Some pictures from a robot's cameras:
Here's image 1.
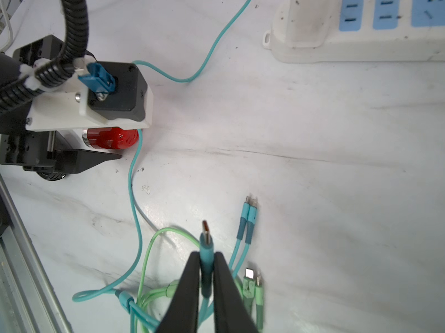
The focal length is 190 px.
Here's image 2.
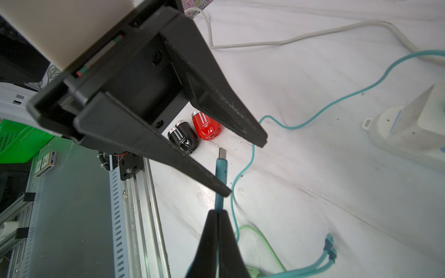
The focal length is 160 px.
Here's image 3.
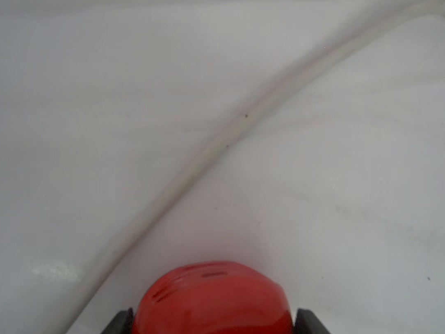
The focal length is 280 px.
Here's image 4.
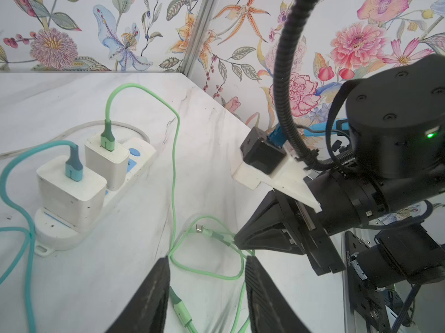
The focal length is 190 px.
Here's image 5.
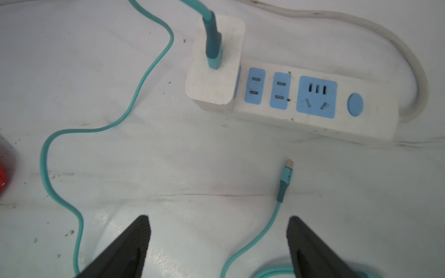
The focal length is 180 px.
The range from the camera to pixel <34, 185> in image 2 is 592 mm.
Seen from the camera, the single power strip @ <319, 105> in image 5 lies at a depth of 165 mm.
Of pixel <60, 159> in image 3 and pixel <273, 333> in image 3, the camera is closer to pixel <273, 333> in image 3.
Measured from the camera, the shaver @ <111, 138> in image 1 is 199 mm away.
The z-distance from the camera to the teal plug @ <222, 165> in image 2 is 95 mm.
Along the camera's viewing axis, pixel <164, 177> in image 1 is 216 mm out.
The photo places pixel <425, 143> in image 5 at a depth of 185 mm.
